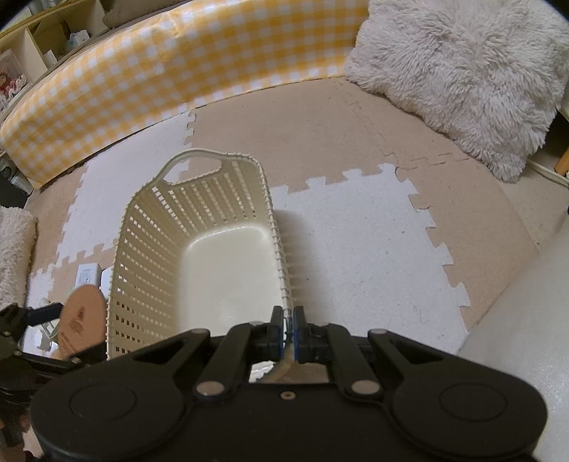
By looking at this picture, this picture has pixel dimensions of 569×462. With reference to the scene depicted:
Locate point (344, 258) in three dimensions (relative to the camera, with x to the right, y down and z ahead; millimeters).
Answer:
(53, 11, 260)

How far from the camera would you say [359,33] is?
0.34 meters

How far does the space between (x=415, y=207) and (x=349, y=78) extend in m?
0.31

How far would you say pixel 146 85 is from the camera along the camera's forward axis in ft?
1.21

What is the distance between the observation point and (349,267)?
0.25 meters

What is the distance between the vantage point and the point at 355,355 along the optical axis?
2.79 inches

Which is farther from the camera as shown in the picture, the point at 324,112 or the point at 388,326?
the point at 324,112

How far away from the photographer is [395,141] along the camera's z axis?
0.33 meters

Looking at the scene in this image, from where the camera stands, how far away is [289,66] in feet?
1.40

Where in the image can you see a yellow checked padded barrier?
(149, 82)

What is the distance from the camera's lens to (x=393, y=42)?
28.4 centimetres

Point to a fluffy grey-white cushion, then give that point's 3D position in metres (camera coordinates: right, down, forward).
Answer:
(462, 78), at (0.215, -0.211, 0.229)

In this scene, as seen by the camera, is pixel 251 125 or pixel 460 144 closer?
pixel 460 144

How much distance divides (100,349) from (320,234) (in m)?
0.24

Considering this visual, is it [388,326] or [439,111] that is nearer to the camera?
[388,326]

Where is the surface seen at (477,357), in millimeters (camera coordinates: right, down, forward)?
(147, 87, 157)

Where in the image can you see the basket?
(283,270)

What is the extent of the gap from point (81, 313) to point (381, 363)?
0.26 m

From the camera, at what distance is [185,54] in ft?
1.11

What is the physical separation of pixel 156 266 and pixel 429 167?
0.34m
